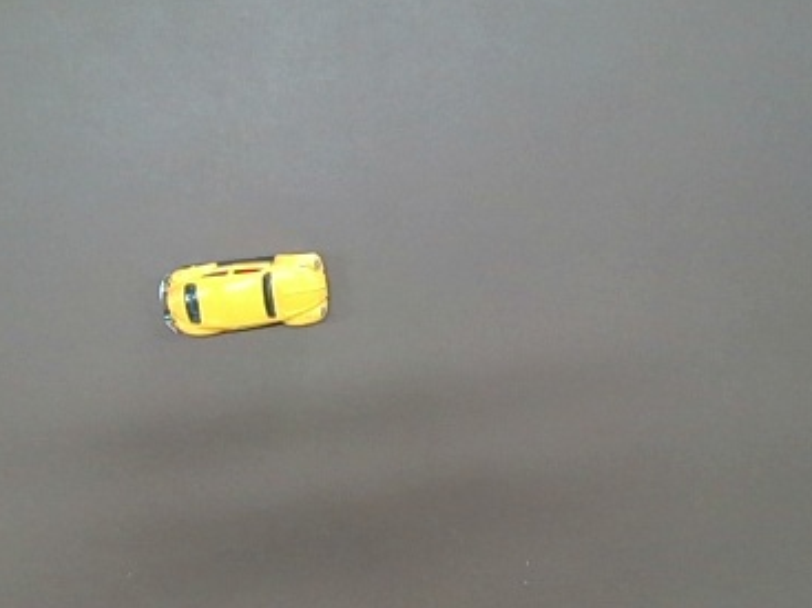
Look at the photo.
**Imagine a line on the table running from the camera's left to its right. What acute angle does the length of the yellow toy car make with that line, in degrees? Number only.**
3

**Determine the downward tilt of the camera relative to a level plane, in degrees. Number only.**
80

